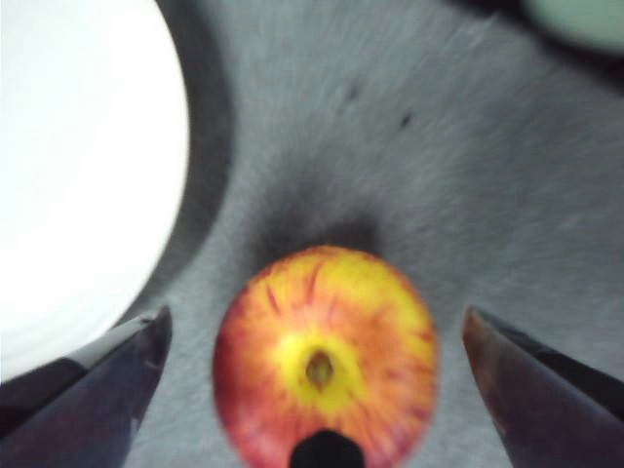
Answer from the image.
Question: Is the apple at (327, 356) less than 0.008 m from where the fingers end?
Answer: nope

